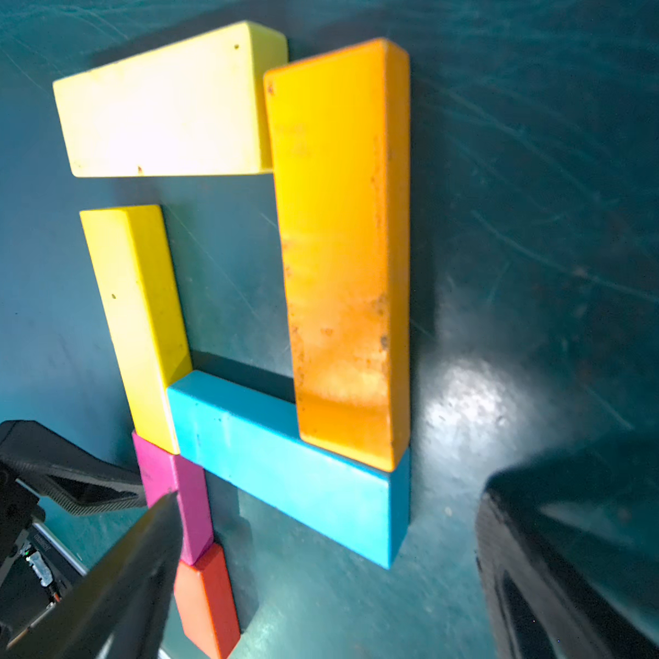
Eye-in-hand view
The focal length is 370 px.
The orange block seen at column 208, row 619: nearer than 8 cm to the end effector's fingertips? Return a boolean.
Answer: false
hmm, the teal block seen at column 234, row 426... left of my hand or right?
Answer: I'm going with left.
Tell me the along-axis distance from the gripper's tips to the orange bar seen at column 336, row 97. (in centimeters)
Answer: Around 2.1 cm to go.
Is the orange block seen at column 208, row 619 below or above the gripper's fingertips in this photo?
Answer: The orange block seen at column 208, row 619 appears below the gripper's fingertips in the photo.
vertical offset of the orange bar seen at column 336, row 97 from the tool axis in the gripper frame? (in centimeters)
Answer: You'd move 9.1 cm up.
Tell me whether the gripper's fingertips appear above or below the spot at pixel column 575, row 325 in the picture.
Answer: In the picture, the gripper's fingertips are below the spot at pixel column 575, row 325.
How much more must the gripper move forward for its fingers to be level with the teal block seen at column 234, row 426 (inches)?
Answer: The teal block seen at column 234, row 426 is 1.2 in ahead.
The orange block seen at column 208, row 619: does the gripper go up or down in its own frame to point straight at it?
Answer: It's down in the gripper's frame.
